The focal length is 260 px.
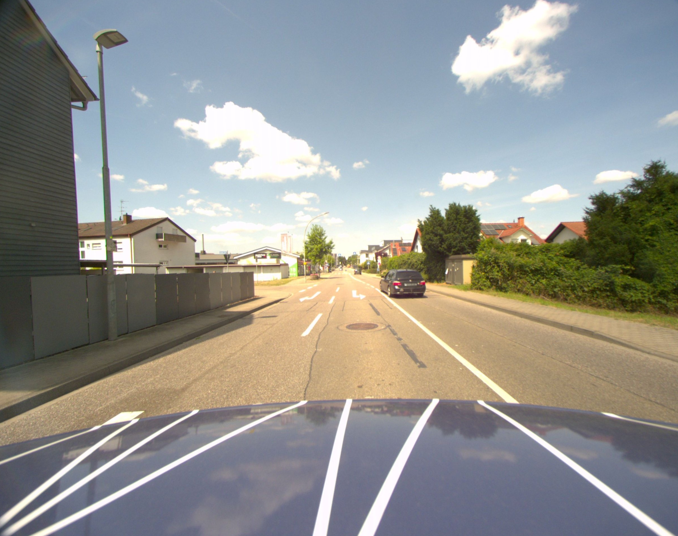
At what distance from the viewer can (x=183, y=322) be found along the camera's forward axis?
837 centimetres

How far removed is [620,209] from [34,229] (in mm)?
24431

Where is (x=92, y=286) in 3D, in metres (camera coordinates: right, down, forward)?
(-5.16, 0.39, 5.61)

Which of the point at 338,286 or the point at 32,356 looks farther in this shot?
the point at 338,286

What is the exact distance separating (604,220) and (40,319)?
22.5 m

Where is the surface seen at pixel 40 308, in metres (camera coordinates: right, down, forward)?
(-5.21, 0.70, 4.71)

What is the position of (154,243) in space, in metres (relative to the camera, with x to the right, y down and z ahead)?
(-28.72, -3.72, 41.33)

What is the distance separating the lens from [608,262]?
13271 mm

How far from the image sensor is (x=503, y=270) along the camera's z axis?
13395 mm

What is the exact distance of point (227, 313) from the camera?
33.0 feet

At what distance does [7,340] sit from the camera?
4.28m

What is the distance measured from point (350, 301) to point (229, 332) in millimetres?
6947

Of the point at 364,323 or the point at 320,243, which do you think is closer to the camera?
the point at 364,323

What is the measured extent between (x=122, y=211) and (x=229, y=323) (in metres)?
53.1

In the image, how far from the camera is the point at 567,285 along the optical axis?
12.9 m

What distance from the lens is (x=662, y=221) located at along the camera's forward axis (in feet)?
39.9

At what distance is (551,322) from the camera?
6615 mm

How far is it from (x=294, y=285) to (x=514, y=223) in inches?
1448

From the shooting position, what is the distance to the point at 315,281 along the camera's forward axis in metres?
32.0

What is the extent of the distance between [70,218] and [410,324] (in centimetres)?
1056

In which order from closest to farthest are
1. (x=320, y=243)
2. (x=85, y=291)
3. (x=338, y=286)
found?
(x=85, y=291)
(x=338, y=286)
(x=320, y=243)

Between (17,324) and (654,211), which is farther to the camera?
(654,211)

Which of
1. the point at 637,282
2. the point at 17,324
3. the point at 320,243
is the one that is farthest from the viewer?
the point at 320,243
